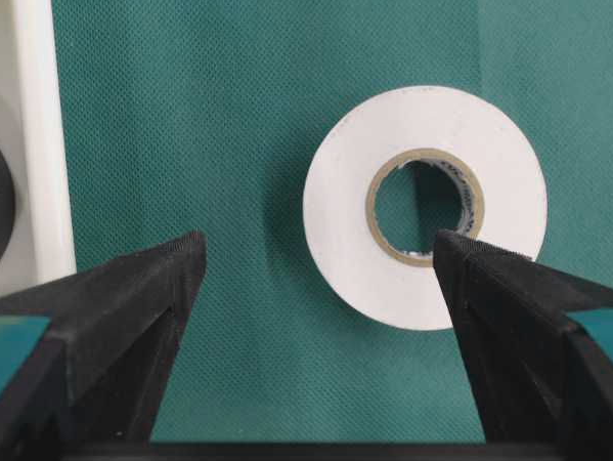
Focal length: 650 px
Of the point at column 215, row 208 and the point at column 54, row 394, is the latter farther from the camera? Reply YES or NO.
NO
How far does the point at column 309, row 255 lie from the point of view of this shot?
22.0 centimeters
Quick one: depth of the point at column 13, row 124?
21.4 centimeters
